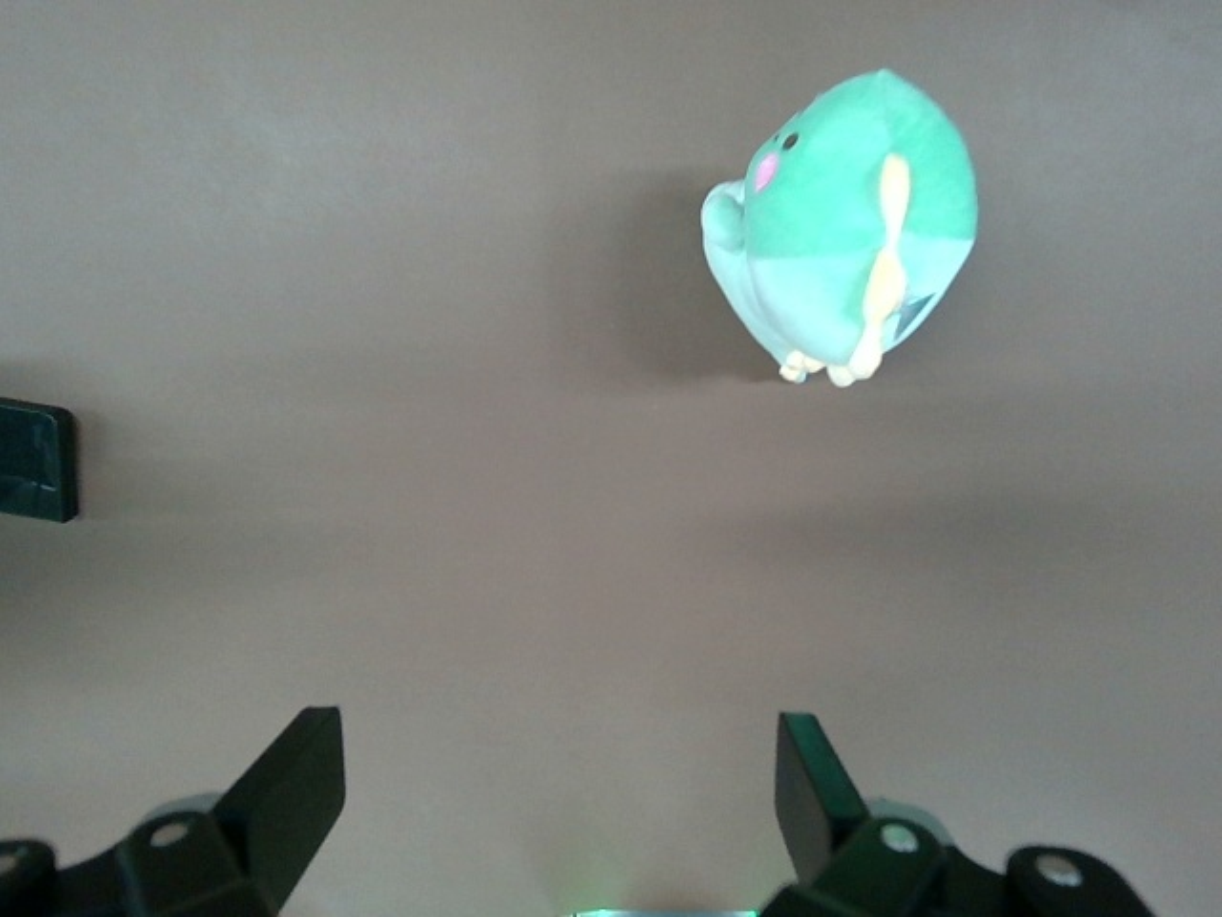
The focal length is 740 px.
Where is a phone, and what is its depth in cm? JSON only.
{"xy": [35, 459], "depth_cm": 51.9}
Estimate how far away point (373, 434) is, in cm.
52.2
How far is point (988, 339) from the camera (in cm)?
49.3
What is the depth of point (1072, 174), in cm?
46.4
